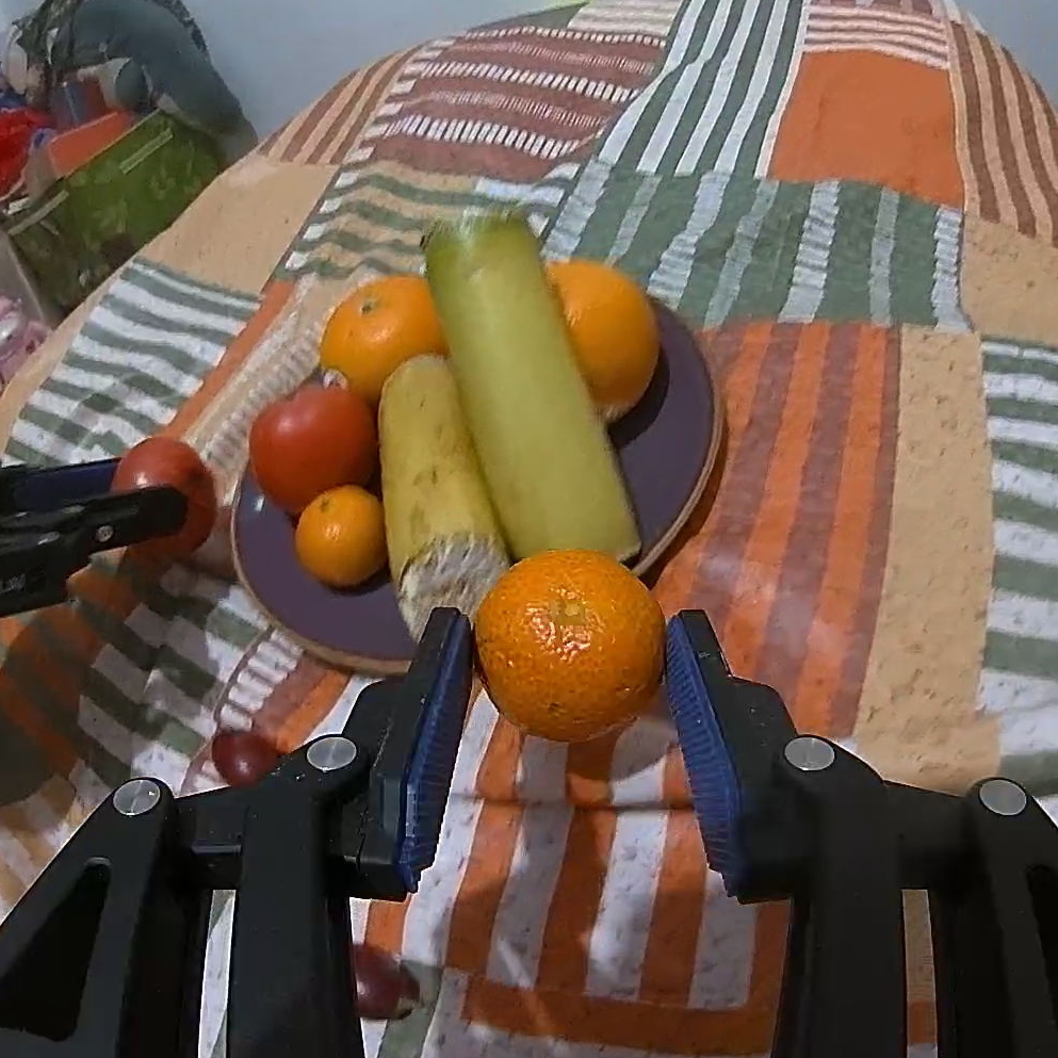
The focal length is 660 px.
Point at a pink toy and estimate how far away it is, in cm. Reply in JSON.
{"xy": [4, 329], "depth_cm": 68.7}
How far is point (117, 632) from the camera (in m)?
0.215
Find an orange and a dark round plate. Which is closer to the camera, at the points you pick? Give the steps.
Orange: pixel (567, 632), depth ≈ 10.9 cm
Dark round plate: pixel (667, 440), depth ≈ 21.9 cm
Comparison: 10.9 < 21.9
Closer: orange
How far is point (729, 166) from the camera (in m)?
0.338
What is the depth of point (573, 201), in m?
0.346
